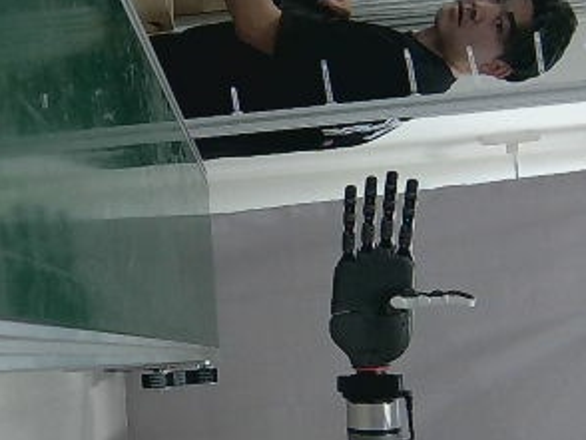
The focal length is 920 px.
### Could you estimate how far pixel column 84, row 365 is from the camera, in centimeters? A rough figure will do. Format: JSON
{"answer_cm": 46}

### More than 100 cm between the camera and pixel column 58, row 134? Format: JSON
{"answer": false}

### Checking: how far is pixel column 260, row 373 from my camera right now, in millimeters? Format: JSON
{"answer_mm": 1669}

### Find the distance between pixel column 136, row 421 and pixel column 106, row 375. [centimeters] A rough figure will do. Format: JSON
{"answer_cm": 20}

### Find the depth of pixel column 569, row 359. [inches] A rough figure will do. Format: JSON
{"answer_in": 65}

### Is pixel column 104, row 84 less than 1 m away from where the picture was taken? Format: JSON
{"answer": true}

